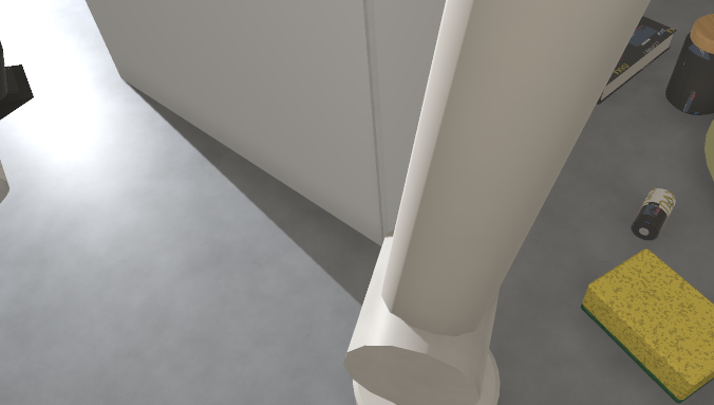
depth of the point at (x=590, y=376)
1: 0.909 meters
2: 0.542 meters
3: 2.552 meters
4: 1.523 meters
Answer: 2
Pick the farther one: the battery seen at (x=653, y=214) or the sponge seen at (x=664, y=325).
1: the battery
2: the sponge
Answer: 1
Tell me the distance between the camera and the jar seen at (x=709, y=63).
1: 1.175 meters
2: 0.675 meters
Answer: 2
So is the point at (x=133, y=289) further from the camera than 0.3 meters, would you say?
1: No
2: Yes
Answer: 2
From the camera, how far is the point at (x=585, y=347)?
1: 0.294 meters
2: 0.560 meters
Answer: 2
